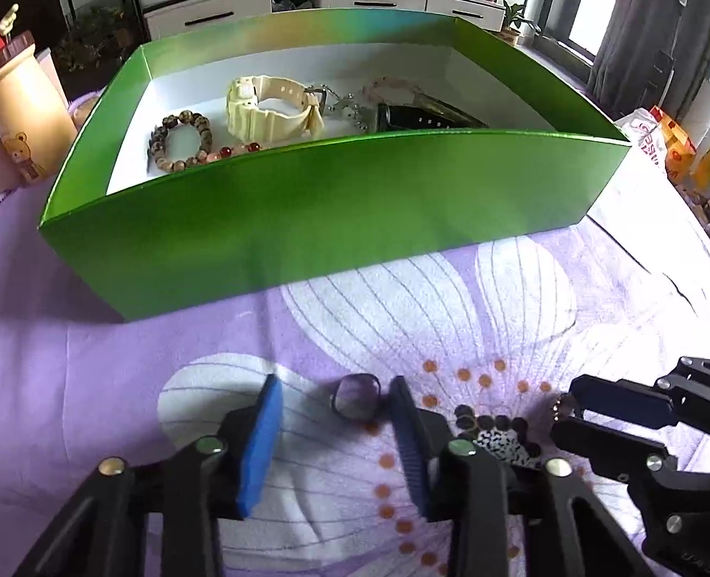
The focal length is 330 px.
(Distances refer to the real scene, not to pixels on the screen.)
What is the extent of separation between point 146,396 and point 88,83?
1652 millimetres

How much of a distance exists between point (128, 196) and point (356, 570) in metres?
0.15

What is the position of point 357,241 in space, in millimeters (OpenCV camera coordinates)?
(1, -20, 137)

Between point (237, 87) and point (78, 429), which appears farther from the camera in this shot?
point (237, 87)

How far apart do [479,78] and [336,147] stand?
0.23 meters

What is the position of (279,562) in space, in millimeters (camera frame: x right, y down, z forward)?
(-26, 101, 90)

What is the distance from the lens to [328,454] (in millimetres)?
114

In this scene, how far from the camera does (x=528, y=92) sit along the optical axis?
0.622 feet

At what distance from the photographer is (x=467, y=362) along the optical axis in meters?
0.14

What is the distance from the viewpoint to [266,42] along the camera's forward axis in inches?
8.11

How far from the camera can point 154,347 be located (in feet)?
0.42

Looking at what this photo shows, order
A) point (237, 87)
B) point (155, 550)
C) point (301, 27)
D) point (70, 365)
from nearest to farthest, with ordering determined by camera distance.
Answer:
point (155, 550), point (70, 365), point (237, 87), point (301, 27)

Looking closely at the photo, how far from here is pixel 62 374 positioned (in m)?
0.11

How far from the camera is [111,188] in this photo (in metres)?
0.13

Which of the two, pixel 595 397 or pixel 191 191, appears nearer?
pixel 191 191

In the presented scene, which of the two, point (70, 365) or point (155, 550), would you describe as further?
point (70, 365)

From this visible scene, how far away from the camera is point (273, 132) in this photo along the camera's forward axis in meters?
0.19

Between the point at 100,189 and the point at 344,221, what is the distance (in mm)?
116

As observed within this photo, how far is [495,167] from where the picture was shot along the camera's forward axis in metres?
0.12

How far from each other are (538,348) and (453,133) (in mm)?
107

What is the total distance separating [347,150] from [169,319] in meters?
0.11

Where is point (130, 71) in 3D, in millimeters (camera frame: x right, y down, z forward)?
(-148, -149, 150)

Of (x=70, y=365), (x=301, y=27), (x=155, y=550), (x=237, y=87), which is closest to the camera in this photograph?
(x=155, y=550)
